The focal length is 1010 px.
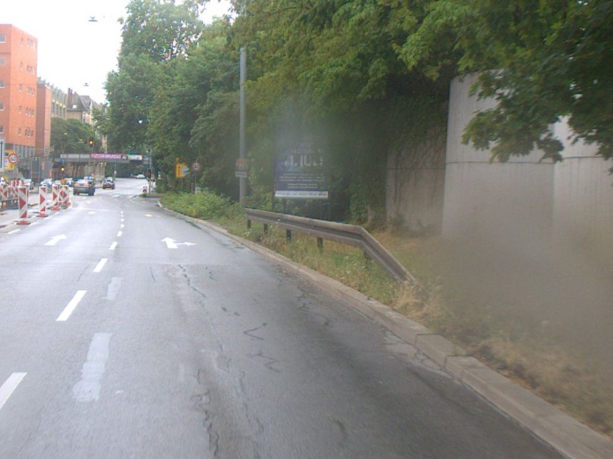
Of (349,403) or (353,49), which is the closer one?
(349,403)

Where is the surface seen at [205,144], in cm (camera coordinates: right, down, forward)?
(-600, -483, 5966)

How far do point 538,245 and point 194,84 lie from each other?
54.8 m

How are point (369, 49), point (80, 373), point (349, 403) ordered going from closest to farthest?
point (349, 403) → point (80, 373) → point (369, 49)

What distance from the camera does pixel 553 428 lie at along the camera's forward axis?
6.54m

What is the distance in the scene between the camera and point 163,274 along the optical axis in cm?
1674

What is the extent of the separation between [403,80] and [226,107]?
2967 centimetres

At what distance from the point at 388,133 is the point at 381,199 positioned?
5.32ft

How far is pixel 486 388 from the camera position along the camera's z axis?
7.81 m

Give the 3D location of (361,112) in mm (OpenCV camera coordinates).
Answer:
(1220, -2505, 22662)

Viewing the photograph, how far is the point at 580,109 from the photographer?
1061 cm

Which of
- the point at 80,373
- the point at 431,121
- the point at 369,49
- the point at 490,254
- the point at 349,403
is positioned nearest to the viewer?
the point at 349,403

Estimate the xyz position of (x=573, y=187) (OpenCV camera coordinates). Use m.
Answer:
(3.51, -0.54, 13.69)

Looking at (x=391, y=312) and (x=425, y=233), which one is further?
(x=425, y=233)

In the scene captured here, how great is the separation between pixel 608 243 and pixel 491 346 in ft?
15.1

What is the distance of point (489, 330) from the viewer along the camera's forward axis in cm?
986

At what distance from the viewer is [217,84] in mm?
59979

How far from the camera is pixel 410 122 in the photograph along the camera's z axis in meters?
21.9

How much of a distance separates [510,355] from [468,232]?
9.57 metres

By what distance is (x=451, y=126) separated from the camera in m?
18.9

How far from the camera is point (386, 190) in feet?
87.7

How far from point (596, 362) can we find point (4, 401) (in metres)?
4.55
